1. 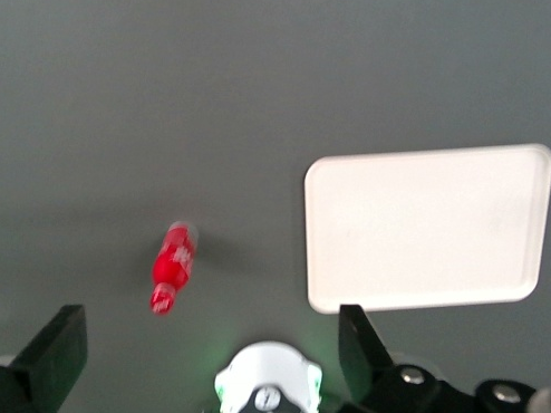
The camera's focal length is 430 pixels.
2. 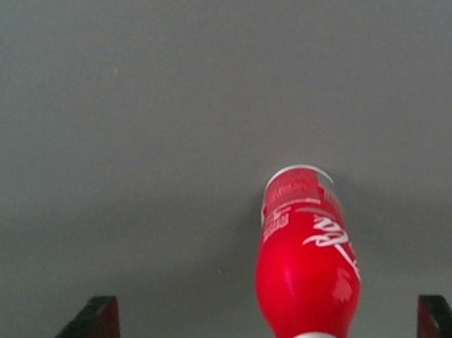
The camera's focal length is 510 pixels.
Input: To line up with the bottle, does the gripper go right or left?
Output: right
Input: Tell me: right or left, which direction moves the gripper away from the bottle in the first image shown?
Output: right
